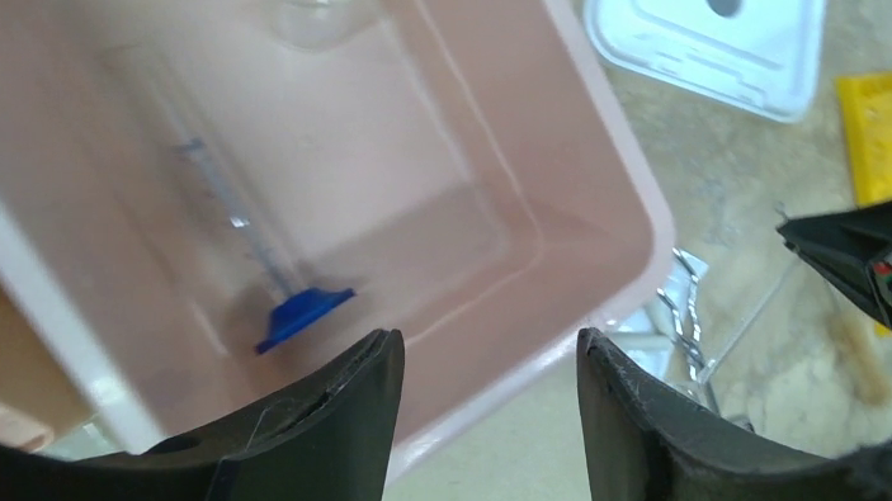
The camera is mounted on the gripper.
How far apart sideways are the gripper tips and the pink bin at (432,154), and in what direction?
left by 45 millimetres

In the direction the gripper is pointing, how far off is the pink bin at (432,154)?
about 193 millimetres

